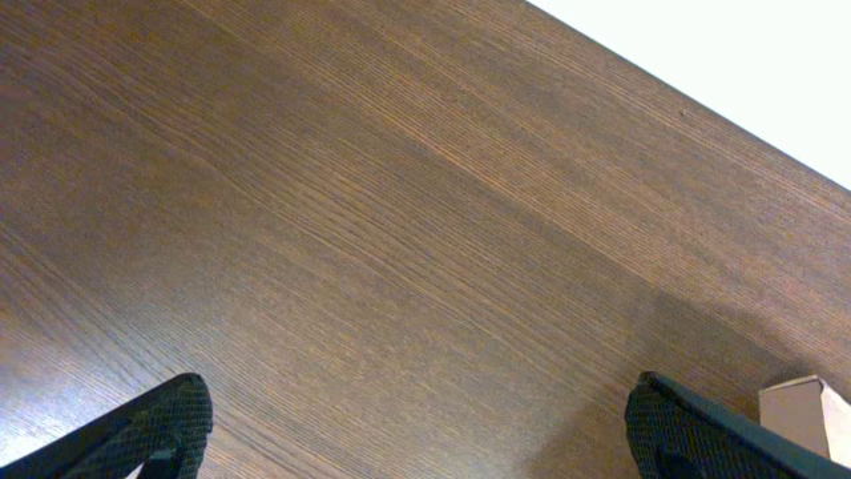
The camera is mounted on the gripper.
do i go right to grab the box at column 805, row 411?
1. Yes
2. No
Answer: 1
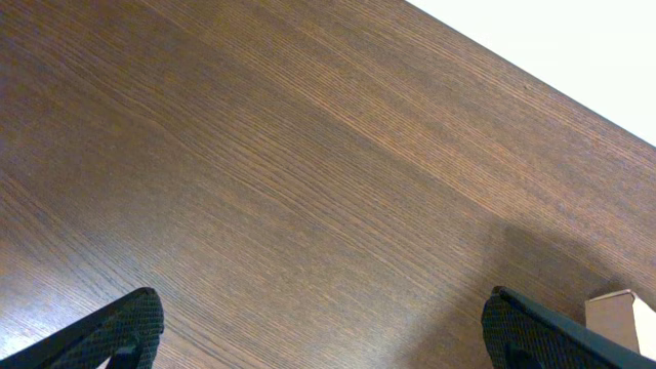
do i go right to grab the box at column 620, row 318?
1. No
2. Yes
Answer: 2
